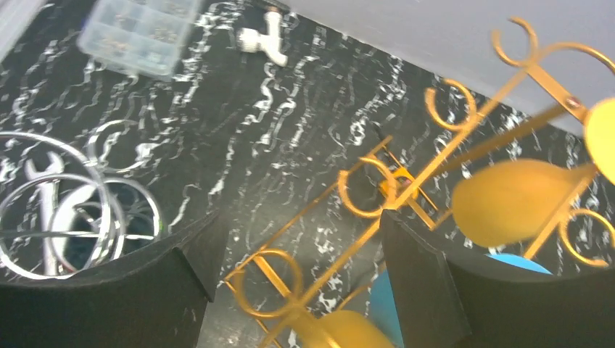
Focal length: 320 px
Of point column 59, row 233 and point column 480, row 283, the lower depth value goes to point column 480, row 283.
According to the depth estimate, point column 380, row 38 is 58 cm from the camera.
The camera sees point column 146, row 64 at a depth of 48 cm.
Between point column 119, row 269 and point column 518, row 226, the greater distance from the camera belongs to point column 518, row 226.
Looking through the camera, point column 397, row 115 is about 57 cm away.
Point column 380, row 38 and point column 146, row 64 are 40 cm apart.
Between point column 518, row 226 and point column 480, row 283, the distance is 28 cm.
